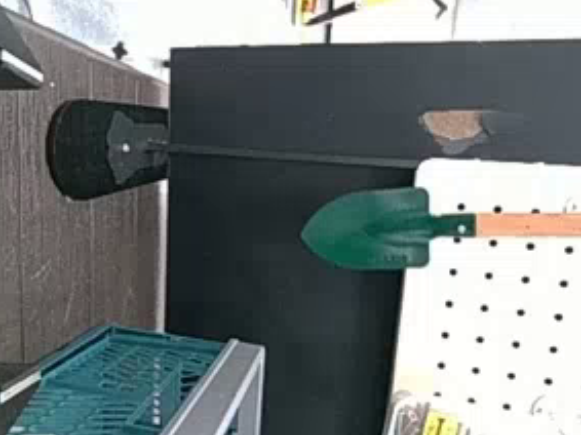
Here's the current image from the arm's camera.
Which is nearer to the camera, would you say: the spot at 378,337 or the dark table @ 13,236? dark table @ 13,236
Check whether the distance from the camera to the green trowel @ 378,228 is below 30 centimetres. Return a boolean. false
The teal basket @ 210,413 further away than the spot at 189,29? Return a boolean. false
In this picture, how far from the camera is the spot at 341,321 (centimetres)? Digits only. 47.8
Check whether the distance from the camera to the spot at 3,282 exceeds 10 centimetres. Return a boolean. true
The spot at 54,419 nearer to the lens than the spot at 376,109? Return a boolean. true
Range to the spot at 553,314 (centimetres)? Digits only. 39.9
